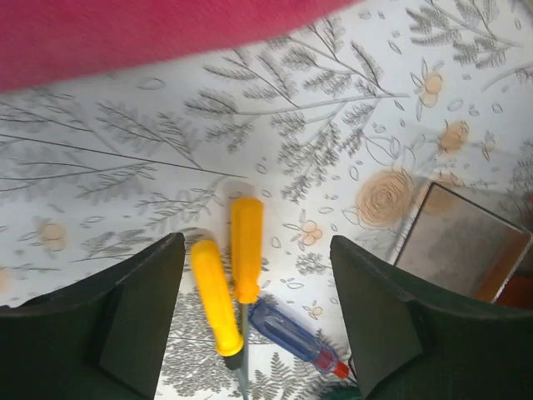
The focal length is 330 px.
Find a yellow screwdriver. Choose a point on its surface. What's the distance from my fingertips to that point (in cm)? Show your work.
Where the fingertips would meet: at (256, 242), depth ≈ 14.9 cm
Yellow screwdriver: at (246, 208), depth ≈ 17.1 cm
Ahead = object depth − fingertip depth = 17.1 − 14.9 = 2.2 cm
Right of the fingertips ≈ -0.5 cm
Down from the fingertips ≈ -1.5 cm
Total distance = √(ahead² + right² + down²) = √(2.2² + (-0.5)² + (-1.5)²) = 2.7 cm
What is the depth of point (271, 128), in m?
0.171
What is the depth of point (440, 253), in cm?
23.8
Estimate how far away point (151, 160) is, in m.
0.164
